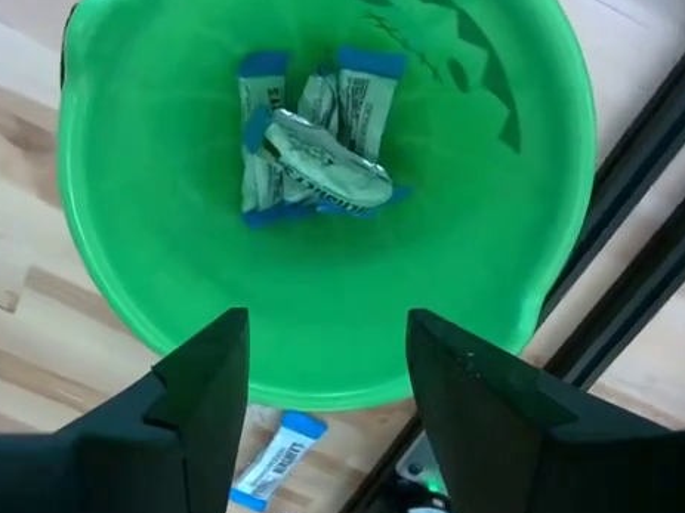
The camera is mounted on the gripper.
<question>Less than 8 inches between the lens and point column 444, row 497? (Y/N)</question>
<answer>N.</answer>
<question>How much extra depth does point column 228, row 129 have over point column 93, row 141?</question>
<answer>4 inches, approximately.</answer>
<question>Which is farther from the spot the photo was taken from, point column 150, row 448 or point column 235, row 388?</question>
<answer>Point column 235, row 388 is deeper.</answer>
<question>what's the real distance point column 30, row 53 to point column 444, row 497</question>
<answer>Looks like 15 inches.</answer>
<question>How much distance separates the camera from point column 30, row 53?</question>
<answer>Approximately 10 inches.</answer>
<question>Find the distance between point column 55, row 204 and the camera.</question>
<answer>11 inches.</answer>
